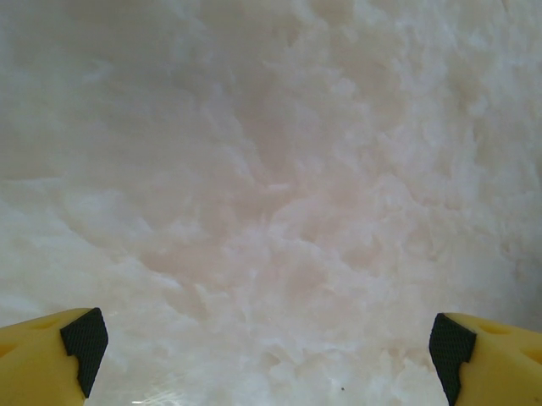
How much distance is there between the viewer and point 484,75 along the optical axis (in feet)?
0.923

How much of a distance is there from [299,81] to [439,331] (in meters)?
0.173

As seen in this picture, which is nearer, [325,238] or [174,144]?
[174,144]

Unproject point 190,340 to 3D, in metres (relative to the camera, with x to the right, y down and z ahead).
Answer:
(-0.043, 0.076, 0.188)

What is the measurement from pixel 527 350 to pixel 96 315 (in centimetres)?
10.3

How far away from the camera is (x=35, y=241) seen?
0.162 m

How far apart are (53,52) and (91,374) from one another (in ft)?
0.517

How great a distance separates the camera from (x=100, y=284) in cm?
17.2

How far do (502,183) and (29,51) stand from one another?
0.351 meters

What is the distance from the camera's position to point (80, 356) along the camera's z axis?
8.3 cm

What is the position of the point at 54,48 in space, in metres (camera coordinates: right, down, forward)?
(-0.107, -0.080, 0.167)

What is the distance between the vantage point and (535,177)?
0.304 meters

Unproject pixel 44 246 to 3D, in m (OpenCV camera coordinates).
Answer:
(-0.109, 0.020, 0.163)

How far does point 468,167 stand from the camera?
0.892 ft

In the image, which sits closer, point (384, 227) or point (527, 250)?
point (384, 227)

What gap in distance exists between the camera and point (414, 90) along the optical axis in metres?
0.252

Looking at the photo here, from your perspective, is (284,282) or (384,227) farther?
(384,227)

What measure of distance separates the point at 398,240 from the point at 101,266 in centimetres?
19.6

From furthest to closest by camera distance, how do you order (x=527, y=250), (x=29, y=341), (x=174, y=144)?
(x=527, y=250) → (x=174, y=144) → (x=29, y=341)

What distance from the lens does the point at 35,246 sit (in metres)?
0.162

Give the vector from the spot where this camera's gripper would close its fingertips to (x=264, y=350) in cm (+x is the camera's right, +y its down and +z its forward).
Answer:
(-0.1, 5.5, 11.0)

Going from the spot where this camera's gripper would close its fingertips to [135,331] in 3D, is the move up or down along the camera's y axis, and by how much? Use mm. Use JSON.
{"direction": "down", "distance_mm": 34}

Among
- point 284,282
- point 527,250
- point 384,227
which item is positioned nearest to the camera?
point 284,282

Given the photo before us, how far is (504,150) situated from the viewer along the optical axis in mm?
289

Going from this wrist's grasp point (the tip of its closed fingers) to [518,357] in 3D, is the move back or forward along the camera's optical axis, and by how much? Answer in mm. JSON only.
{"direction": "back", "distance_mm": 28}

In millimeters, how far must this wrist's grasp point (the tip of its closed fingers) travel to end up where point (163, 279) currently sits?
107

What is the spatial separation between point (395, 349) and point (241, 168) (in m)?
0.172
